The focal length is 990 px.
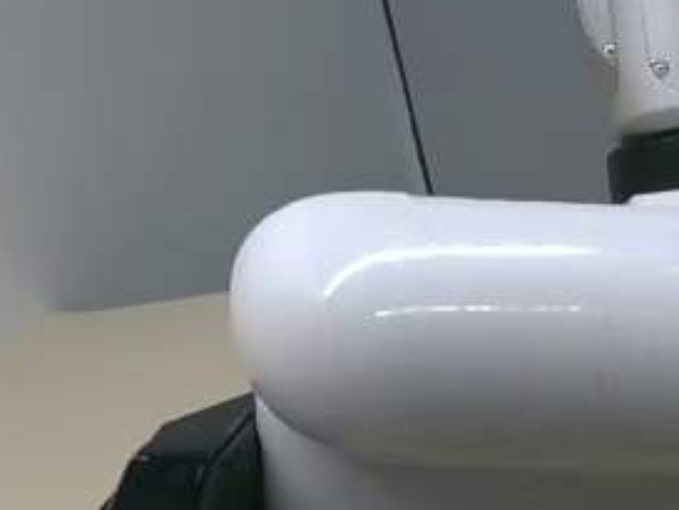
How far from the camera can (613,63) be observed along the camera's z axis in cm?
29.1

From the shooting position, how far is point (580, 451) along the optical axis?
0.073m

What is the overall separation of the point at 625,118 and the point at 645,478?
0.224 m

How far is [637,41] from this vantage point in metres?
0.282

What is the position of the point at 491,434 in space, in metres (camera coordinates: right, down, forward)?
(0.011, 0.014, 0.073)

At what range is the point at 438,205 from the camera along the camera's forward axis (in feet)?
0.254

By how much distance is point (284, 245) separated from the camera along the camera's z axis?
75mm

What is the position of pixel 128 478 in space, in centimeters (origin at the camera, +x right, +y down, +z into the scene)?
(-1.6, 1.8, 7.6)

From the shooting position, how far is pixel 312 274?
0.236ft

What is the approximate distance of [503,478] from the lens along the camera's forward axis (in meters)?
0.080

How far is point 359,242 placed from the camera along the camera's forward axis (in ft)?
0.240

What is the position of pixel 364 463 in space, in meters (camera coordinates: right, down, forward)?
(0.002, 0.017, 0.080)

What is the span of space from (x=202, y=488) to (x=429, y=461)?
0.018 meters

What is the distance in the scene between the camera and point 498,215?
0.247 feet
